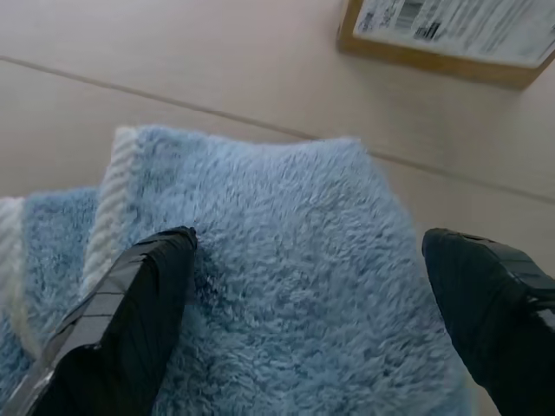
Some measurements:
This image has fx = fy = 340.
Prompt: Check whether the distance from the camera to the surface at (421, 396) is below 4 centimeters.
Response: no

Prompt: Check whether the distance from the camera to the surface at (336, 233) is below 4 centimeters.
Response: no

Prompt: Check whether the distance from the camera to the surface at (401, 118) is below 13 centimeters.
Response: no

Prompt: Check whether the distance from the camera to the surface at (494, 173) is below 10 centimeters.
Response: no

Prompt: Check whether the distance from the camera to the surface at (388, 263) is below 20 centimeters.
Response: yes

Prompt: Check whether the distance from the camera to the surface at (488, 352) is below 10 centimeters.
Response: yes

